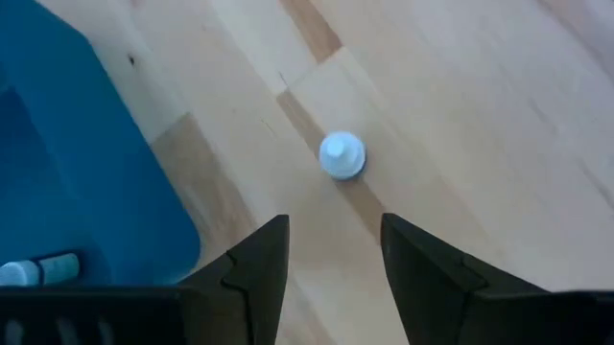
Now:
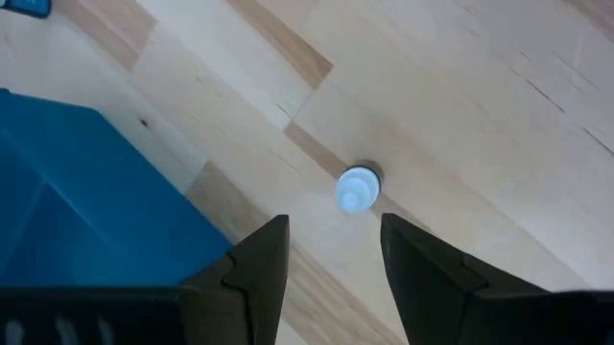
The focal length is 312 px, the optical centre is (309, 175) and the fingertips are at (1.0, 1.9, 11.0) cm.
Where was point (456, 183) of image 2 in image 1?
[436, 184]
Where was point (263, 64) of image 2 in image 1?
[275, 29]
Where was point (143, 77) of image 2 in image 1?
[149, 14]
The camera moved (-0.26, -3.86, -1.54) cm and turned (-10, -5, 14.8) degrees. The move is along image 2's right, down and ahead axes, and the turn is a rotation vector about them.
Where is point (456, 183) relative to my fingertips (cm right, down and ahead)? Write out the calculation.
Match in image 1: (436, 184)
Lens distortion: small
Without the rotation = (436, 184) rotated by (10, 5, -14.8) degrees = (462, 90)
Shift in y = 90 - 183 = -93 px
Pixels from centre = 90 - 175 = -85 px
Depth = (focal length × move down - pixels from centre × move ahead) / shift = (312 × (-3.86) - (-85) × (-1.54)) / (-93) = (-1204.32 - 130.9) / (-93) = -1335.22 / (-93) = 14.4 cm
Right of the camera = (x - centre x) × depth / focal length = (456 - 309) × 14.4 / 312 = 6.8 cm
Down from the camera = (y - centre y) × depth / focal length = (183 - 175) × 14.4 / 312 = 0.4 cm
Offset = (right, down, depth) - fingertips = (6.8, 0.4, 14.4) - (1.0, 1.9, 11.0) = (5.8, -1.5, 3.4) cm
Between the fingers? no
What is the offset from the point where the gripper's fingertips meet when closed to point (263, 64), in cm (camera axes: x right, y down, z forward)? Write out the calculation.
Match in image 1: (275, 29)
Lens distortion: small
Without the rotation = (275, 29) rotated by (10, 5, -14.8) degrees = (253, -29)
Shift in y = -29 - 64 = -93 px
Pixels from centre = -29 - 175 = -204 px
Depth = (focal length × move down - pixels from centre × move ahead) / shift = (312 × (-3.86) - (-204) × (-1.54)) / (-93) = (-1204.32 - 314.16) / (-93) = -1518.48 / (-93) = 16.3 cm
Right of the camera = (x - centre x) × depth / focal length = (263 - 309) × 16.3 / 312 = -2.4 cm
Down from the camera = (y - centre y) × depth / focal length = (64 - 175) × 16.3 / 312 = -5.8 cm
Offset = (right, down, depth) - fingertips = (-2.4, -5.8, 16.3) - (1.0, 1.9, 11.0) = (-3.4, -7.7, 5.3) cm
Between the fingers? no
